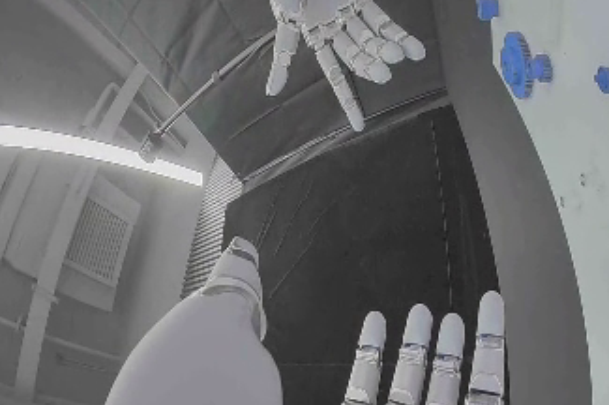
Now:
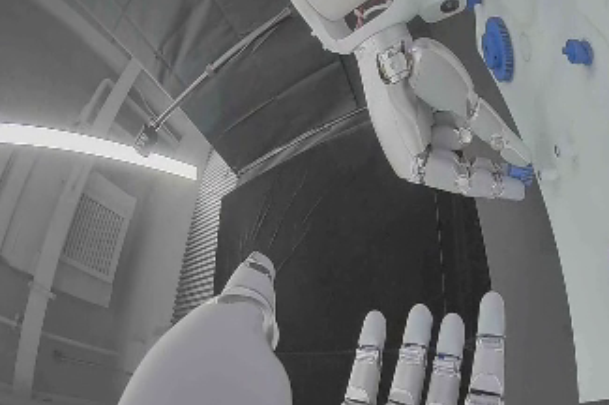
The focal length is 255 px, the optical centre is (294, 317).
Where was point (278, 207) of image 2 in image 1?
[283, 215]
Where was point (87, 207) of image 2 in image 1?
[91, 211]
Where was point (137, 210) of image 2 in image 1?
[141, 216]
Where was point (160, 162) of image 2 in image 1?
[164, 167]
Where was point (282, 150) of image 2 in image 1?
[287, 158]
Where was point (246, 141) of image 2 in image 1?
[251, 148]
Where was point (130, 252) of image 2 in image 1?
[134, 257]
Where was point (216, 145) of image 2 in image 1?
[221, 152]
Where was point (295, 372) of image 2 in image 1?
[300, 381]
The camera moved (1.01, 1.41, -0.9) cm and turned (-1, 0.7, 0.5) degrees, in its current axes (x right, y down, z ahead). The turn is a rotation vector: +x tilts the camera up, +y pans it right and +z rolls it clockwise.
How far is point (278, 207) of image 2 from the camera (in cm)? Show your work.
Match in image 1: (283, 215)
Lens distortion: too large to triangulate
Depth ~ 124.2 cm
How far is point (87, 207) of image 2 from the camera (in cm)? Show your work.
Match in image 1: (91, 211)
Lens distortion: too large to triangulate
Depth ~ 164.9 cm
